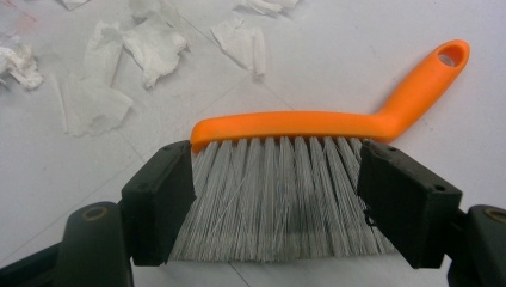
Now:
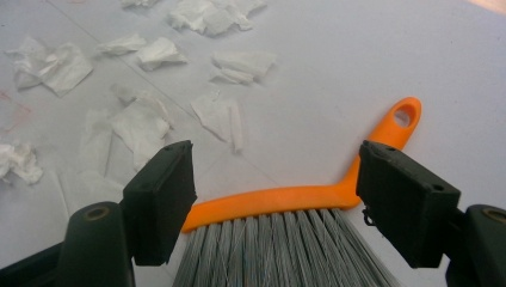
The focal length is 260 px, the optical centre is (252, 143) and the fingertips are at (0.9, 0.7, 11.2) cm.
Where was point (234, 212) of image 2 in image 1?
[252, 130]
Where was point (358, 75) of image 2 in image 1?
[397, 18]
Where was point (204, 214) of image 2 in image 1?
[218, 129]
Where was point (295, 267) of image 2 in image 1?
[319, 195]
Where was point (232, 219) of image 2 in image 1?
[249, 137]
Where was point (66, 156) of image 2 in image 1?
[70, 66]
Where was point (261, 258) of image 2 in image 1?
[281, 183]
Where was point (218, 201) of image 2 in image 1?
[235, 117]
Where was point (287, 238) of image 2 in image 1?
[311, 165]
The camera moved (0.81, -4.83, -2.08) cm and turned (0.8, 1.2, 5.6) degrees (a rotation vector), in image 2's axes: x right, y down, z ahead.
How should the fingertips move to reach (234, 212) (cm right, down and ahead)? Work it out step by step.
Same point in image 1: (252, 130)
Lens distortion: small
Corrected for the turn = (252, 130) rotated by (-0.8, -1.2, -5.6) degrees = (245, 134)
Shift in y = 134 - 212 = -78 px
Pixels from centre = 134 - 143 = -9 px
Depth = (focal length × move down - pixels from centre × move ahead) / shift = (260 × (-4.83) - (-9) × (-2.08)) / (-78) = (-1255.8 - 18.72) / (-78) = -1274.52 / (-78) = 16.3 cm
Right of the camera = (x - centre x) × depth / focal length = (234 - 252) × 16.3 / 260 = -1.1 cm
Down from the camera = (y - centre y) × depth / focal length = (212 - 143) × 16.3 / 260 = 4.3 cm
Offset = (right, down, depth) - fingertips = (-1.1, 4.3, 16.3) - (0.9, 0.7, 11.2) = (-2.0, 3.6, 5.1) cm
Between the fingers? no
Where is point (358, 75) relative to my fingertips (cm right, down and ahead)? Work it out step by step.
Same point in image 1: (397, 18)
Lens distortion: small
Corrected for the turn = (397, 18) rotated by (-0.8, -1.2, -5.6) degrees = (377, 11)
Shift in y = 11 - 75 = -64 px
Pixels from centre = 11 - 143 = -132 px
Depth = (focal length × move down - pixels from centre × move ahead) / shift = (260 × (-4.83) - (-132) × (-2.08)) / (-64) = (-1255.8 - 274.56) / (-64) = -1530.36 / (-64) = 23.9 cm
Right of the camera = (x - centre x) × depth / focal length = (358 - 252) × 23.9 / 260 = 9.7 cm
Down from the camera = (y - centre y) × depth / focal length = (75 - 143) × 23.9 / 260 = -6.3 cm
Offset = (right, down, depth) - fingertips = (9.7, -6.3, 23.9) - (0.9, 0.7, 11.2) = (8.8, -7.0, 12.7) cm
Between the fingers? no
